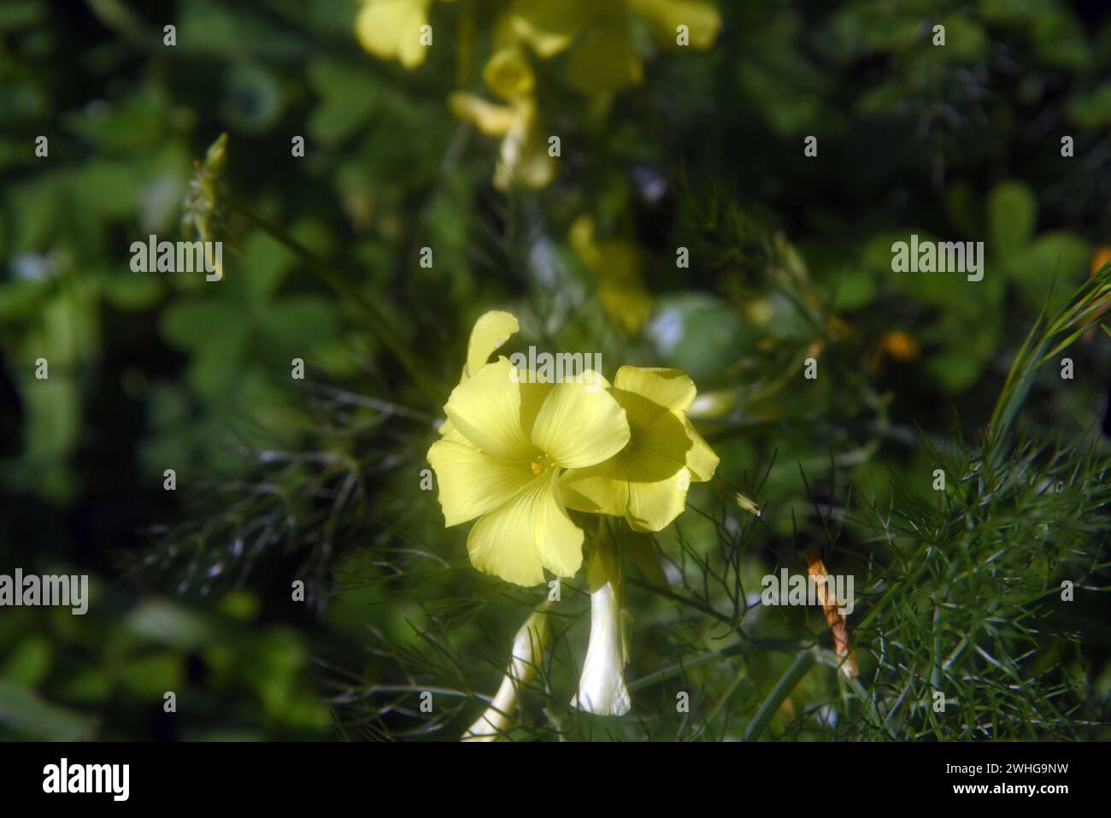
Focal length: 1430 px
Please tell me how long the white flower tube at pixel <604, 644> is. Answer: 25 millimetres
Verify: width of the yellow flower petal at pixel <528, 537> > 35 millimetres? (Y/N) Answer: N
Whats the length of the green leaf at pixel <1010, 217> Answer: 17 millimetres
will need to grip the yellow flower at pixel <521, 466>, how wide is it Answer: 30 millimetres
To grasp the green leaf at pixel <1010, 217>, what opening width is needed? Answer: 11 millimetres
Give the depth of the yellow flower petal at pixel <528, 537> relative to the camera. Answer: 207 millimetres
